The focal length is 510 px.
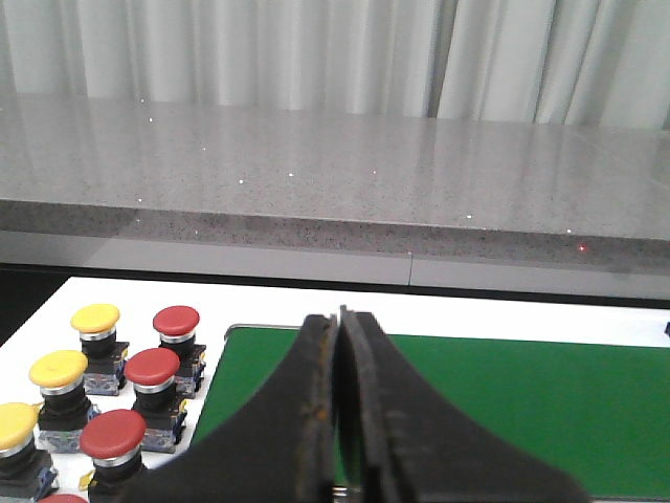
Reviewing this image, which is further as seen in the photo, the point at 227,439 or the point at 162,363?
the point at 162,363

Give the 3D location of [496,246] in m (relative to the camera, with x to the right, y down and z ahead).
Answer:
(0.185, 0.021, 0.593)

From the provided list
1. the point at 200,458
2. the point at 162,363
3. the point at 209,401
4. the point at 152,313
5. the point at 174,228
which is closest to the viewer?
the point at 200,458

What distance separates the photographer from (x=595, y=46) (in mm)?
1080

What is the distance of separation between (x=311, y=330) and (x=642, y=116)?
1.290 meters

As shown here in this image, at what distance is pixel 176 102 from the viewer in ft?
3.944

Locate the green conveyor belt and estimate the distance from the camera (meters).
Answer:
(493, 398), 0.372 meters

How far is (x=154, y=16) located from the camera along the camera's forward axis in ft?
3.612

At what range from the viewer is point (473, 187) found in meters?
0.718

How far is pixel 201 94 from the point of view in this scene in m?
1.176

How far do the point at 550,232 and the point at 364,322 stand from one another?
0.523 metres

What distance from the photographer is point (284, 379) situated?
88 mm

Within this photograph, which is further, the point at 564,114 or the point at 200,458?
the point at 564,114

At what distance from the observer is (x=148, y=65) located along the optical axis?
3.761 ft

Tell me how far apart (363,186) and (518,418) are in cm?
40.3

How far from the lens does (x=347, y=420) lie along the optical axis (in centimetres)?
10.2

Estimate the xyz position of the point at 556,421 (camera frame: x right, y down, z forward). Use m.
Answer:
(0.151, 0.133, 0.355)

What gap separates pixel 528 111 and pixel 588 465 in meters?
0.943
